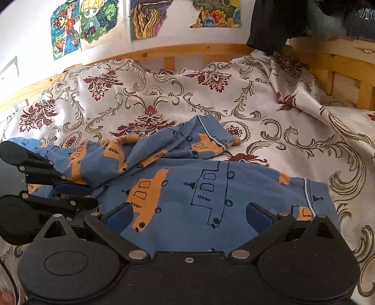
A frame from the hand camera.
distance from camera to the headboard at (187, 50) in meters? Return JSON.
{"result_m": 0.662}

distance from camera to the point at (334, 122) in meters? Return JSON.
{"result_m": 0.163}

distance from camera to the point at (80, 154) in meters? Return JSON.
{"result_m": 0.312}

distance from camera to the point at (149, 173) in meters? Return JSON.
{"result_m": 0.241}

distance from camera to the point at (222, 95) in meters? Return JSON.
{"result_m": 0.446}

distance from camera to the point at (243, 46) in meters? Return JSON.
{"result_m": 0.619}

